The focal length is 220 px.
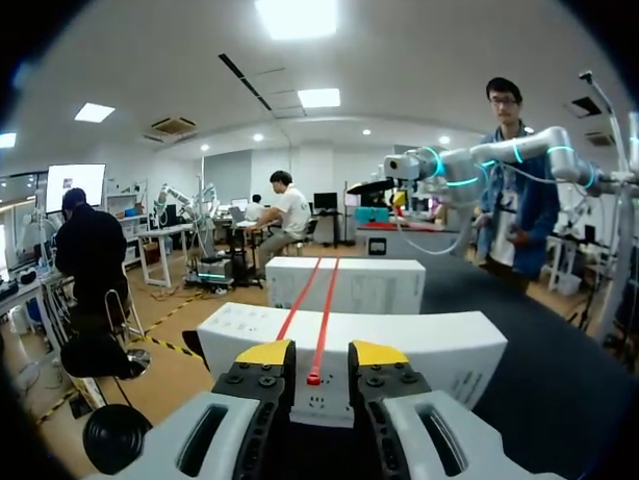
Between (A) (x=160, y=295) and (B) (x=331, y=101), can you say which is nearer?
(A) (x=160, y=295)

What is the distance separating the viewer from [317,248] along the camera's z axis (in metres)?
4.737

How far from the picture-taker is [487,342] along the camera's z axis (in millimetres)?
128

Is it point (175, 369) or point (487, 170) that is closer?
point (487, 170)

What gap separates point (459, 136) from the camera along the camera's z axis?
3594 mm

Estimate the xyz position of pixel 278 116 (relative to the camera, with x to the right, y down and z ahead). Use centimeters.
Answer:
(-74.5, -222.8, 347.0)

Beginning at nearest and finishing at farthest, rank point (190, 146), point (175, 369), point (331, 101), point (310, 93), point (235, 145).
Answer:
point (175, 369) → point (310, 93) → point (331, 101) → point (190, 146) → point (235, 145)

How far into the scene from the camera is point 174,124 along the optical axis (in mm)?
2877

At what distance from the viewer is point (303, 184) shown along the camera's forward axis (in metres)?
5.156

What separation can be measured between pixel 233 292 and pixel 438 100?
393.4 cm

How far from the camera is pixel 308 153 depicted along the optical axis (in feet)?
16.425

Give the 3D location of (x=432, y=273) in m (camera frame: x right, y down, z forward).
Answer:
(0.372, 0.108, 0.655)

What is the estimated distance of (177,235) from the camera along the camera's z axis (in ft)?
15.262

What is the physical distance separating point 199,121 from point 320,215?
3.013 m

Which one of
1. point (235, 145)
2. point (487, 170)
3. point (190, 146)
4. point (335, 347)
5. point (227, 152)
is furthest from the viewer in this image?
point (227, 152)

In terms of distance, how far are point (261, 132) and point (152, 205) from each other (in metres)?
2.958

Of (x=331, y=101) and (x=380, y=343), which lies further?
(x=331, y=101)

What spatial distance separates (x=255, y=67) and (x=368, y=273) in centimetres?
267.9

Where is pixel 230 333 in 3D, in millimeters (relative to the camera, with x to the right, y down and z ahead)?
(-75, 78, 163)

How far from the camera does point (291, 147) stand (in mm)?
5103

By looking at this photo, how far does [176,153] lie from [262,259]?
4.186 metres

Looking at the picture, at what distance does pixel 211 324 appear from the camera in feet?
0.569

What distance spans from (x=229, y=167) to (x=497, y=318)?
6188mm
